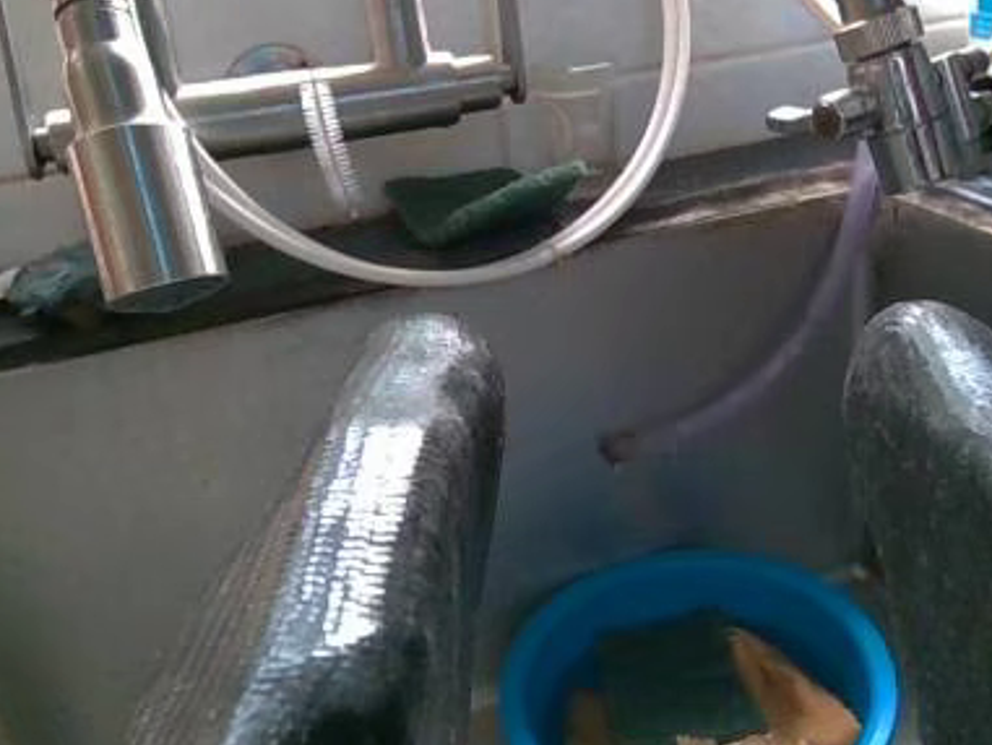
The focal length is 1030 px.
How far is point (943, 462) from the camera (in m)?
0.076
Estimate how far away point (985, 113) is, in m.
0.314
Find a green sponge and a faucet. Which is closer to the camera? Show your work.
Green sponge: at (451, 209), depth ≈ 43.6 cm
Faucet: at (134, 123), depth ≈ 19.6 cm
Depths: 19.6 < 43.6
Answer: faucet
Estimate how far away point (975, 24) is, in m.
0.482
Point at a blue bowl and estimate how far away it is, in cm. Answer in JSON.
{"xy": [782, 600], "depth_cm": 46.6}
